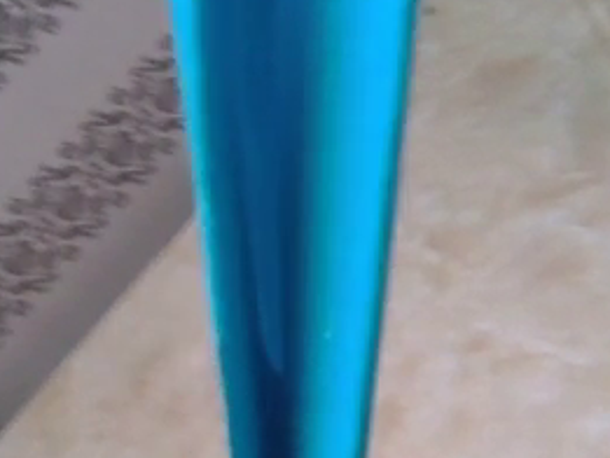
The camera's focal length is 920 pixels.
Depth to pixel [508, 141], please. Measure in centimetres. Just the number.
53.5
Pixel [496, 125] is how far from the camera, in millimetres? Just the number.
554
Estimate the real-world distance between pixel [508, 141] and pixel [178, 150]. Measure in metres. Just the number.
0.320
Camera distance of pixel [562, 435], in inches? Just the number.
14.3
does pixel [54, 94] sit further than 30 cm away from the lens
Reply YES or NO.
YES.
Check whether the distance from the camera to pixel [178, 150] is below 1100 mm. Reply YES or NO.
YES.
